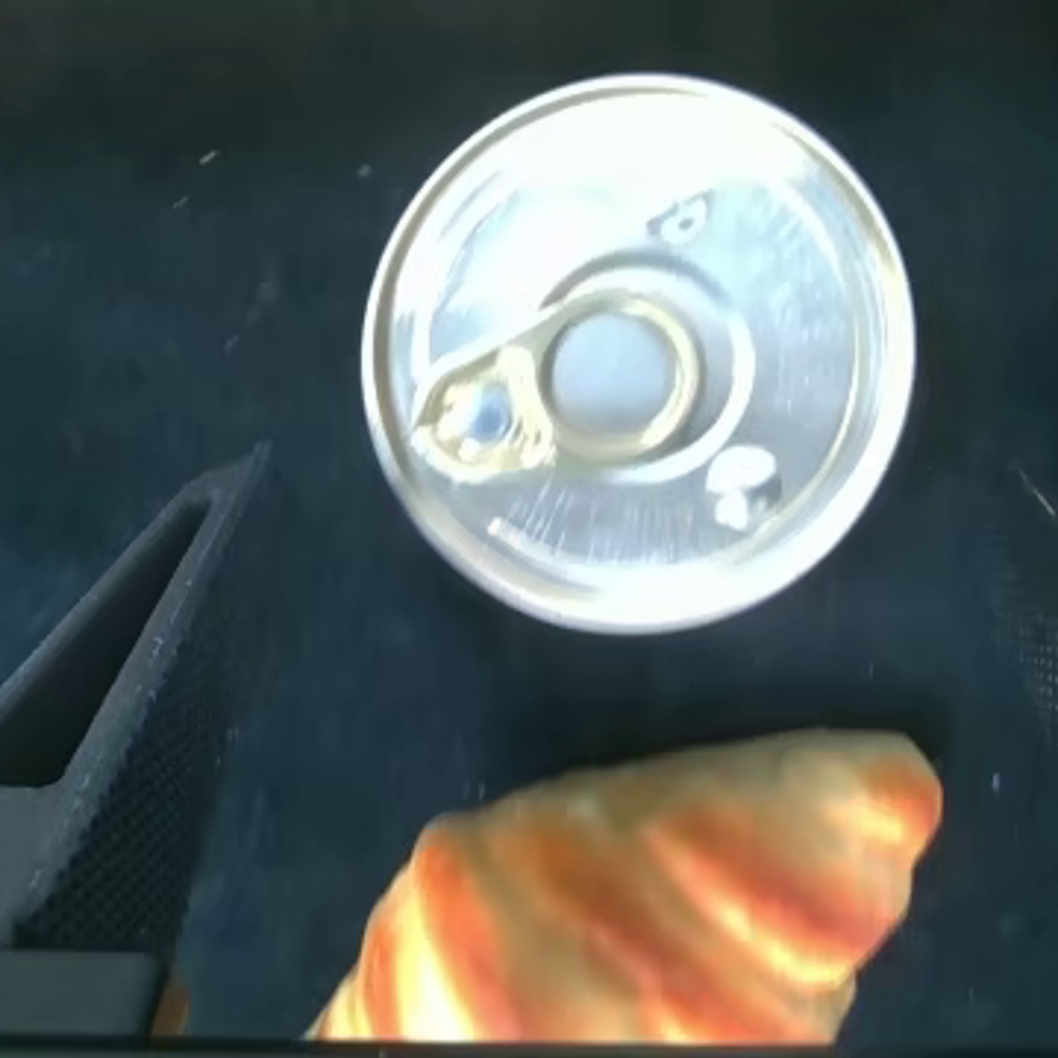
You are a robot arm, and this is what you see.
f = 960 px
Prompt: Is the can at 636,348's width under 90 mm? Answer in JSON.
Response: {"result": true}

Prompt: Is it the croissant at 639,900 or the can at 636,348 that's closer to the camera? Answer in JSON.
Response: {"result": "can"}

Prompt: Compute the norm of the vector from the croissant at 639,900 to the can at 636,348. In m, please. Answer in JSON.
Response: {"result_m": 0.084}

